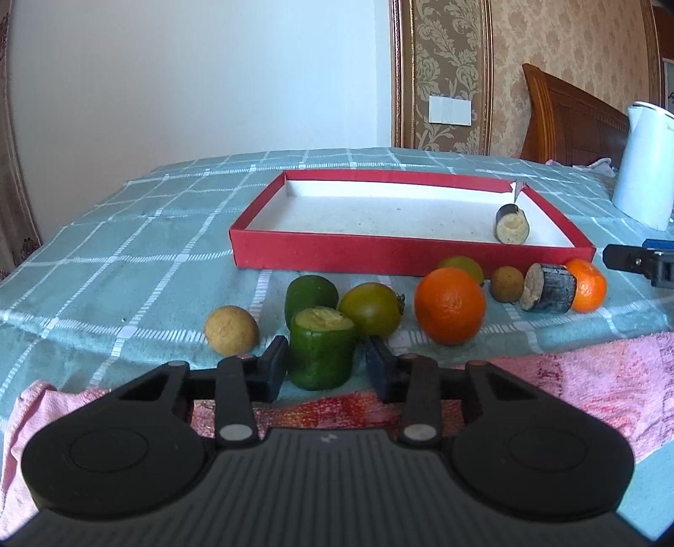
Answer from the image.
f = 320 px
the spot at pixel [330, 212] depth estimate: 343 millimeters
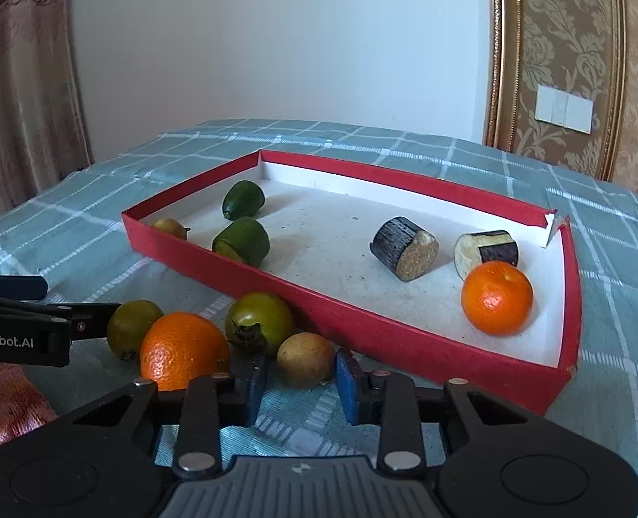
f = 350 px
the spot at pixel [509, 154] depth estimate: 534 millimeters
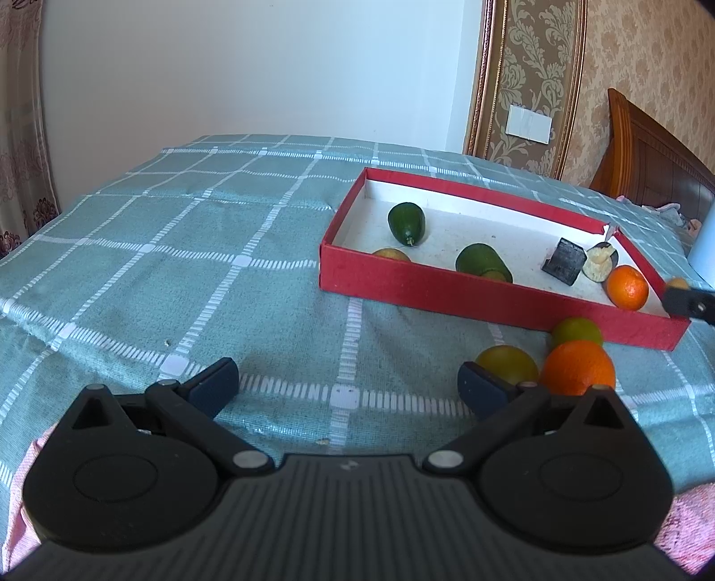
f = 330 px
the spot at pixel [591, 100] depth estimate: 819 millimeters
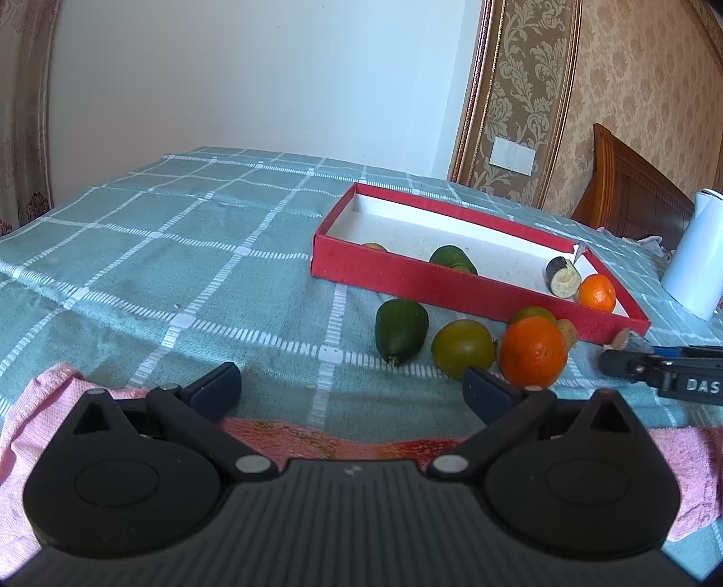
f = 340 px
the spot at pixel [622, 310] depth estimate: 271 millimeters
